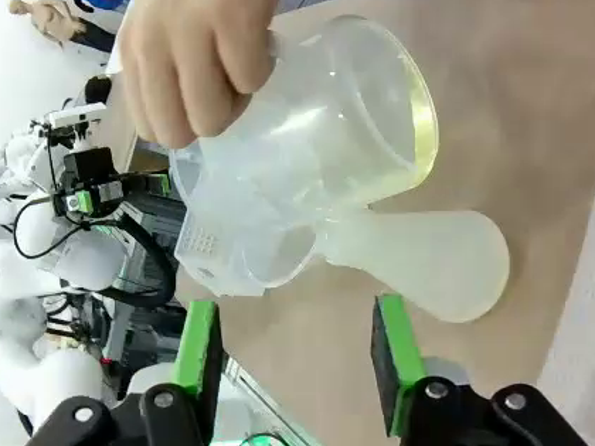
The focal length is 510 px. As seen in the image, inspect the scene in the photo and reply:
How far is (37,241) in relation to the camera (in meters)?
0.69

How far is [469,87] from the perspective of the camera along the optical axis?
516 millimetres

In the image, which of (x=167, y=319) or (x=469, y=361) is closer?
(x=469, y=361)

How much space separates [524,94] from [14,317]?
1.00 m

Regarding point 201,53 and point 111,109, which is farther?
point 111,109

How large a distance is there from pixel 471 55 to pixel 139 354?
74.99 inches

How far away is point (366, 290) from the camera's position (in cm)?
57.8

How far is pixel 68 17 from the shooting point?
4.07 m

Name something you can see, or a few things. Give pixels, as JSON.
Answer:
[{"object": "beaker", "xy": [313, 152]}]

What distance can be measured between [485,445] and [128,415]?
7.6cm

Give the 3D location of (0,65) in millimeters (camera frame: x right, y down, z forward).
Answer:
(-2709, -1419, 4002)

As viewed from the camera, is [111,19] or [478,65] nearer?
[478,65]

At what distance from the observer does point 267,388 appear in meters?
0.69

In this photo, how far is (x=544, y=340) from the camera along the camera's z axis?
38.7 centimetres

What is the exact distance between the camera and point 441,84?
55.1 cm

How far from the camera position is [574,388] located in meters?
0.33

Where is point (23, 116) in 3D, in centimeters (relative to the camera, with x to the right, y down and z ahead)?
(-254.1, -96.9, 423.6)
